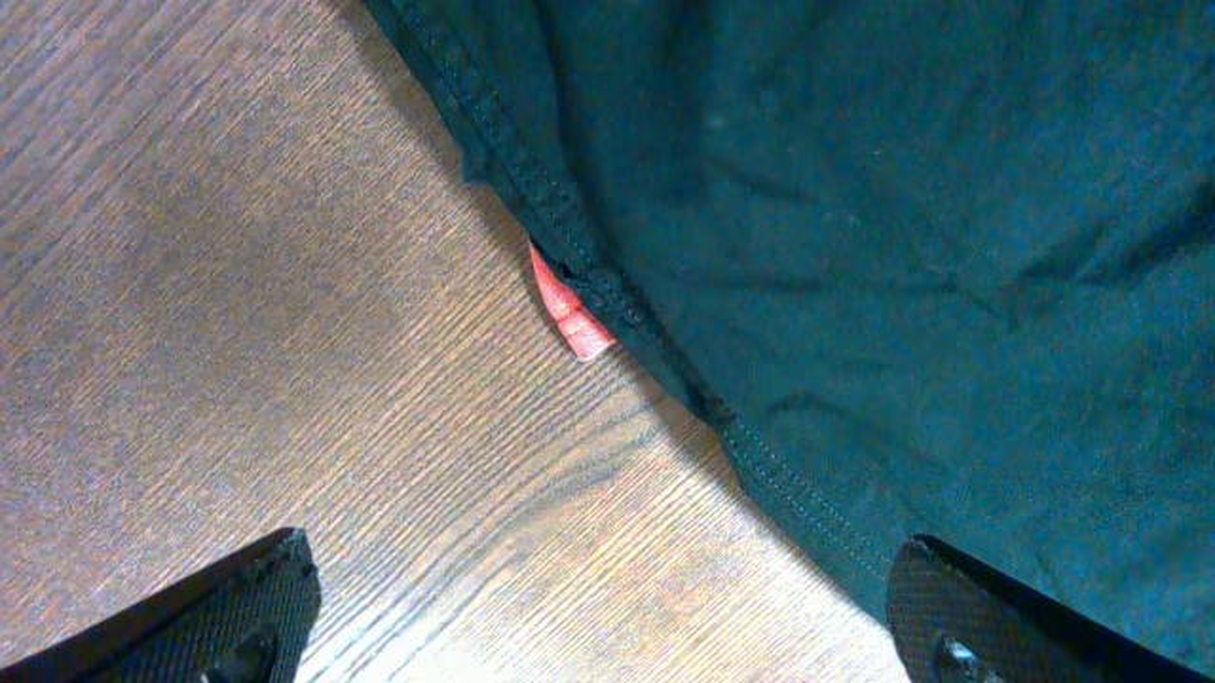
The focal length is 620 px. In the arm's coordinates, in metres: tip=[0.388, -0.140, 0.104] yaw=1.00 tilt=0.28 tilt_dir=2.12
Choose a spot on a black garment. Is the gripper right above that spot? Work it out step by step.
Black garment: at (862, 198)
Going straight down, the gripper lands at: (562, 383)
Gap right in the picture ≈ 0.100 m
Gap up in the picture ≈ 0.062 m
Picture right, in the arm's axes = (cos(yaw), sin(yaw)) = (cos(1.00), sin(1.00)) = (0.540, 0.841)
Picture up, in the arm's axes = (-sin(yaw), cos(yaw)) = (-0.841, 0.540)
Move = gap right * picture right + gap up * picture up = 0.100 * (0.540, 0.841) + 0.062 * (-0.841, 0.540) = (0.002, 0.118) m
Goal = tip + move = (0.388, -0.140) + (0.002, 0.118) = (0.390, -0.022) m
Distance to move = sqrt(0.002^2 + 0.118^2) = 0.118 m
Lined up (within 0.02 m)? 0.118 >= 0.02, so no
